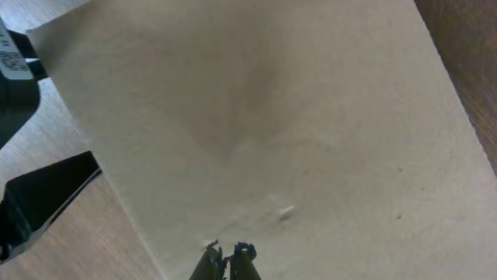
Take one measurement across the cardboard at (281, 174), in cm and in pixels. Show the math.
Real span ≈ 13.6 cm
Opposite edges: (144, 240), (454, 92)
Span in pixels = √((454 − 144)² + (240 − 92)²) = 344 px
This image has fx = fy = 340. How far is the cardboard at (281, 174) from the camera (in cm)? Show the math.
Distance = focal length × real span ÷ span in pixels = 340 × 13.6 ÷ 344 = 13.4 cm
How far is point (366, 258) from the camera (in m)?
0.133
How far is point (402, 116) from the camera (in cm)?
13.4
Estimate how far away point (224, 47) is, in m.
0.127
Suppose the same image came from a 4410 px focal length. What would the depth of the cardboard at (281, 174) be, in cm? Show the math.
Distance = focal length × real span ÷ span in pixels = 4410 × 13.6 ÷ 344 = 174.3 cm
